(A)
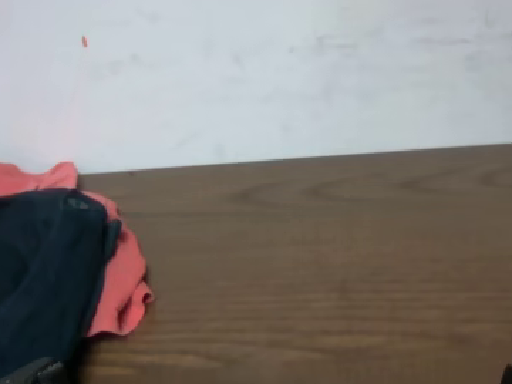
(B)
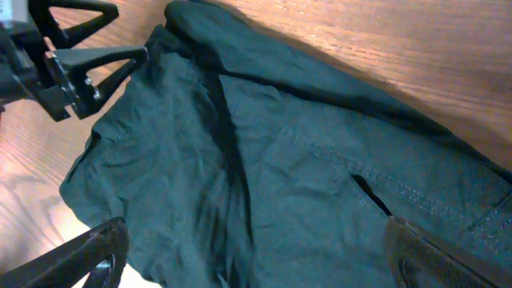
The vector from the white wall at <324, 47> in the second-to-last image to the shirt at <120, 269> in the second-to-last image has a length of thirty-five centimetres.
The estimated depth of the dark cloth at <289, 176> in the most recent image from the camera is twenty-six centimetres.
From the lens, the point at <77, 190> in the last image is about thirty-five centimetres away.
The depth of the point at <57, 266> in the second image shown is six centimetres.
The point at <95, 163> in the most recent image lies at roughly thirty-four centimetres from the camera.
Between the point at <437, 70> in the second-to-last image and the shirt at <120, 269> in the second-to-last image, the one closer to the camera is the shirt at <120, 269> in the second-to-last image.
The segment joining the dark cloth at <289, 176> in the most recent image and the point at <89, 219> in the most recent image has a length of twenty-eight centimetres.
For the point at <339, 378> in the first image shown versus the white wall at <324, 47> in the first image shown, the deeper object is the white wall at <324, 47> in the first image shown.
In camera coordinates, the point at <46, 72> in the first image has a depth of fifty-eight centimetres.
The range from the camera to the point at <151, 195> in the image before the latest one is fifty-six centimetres.
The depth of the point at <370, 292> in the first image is thirty-seven centimetres.
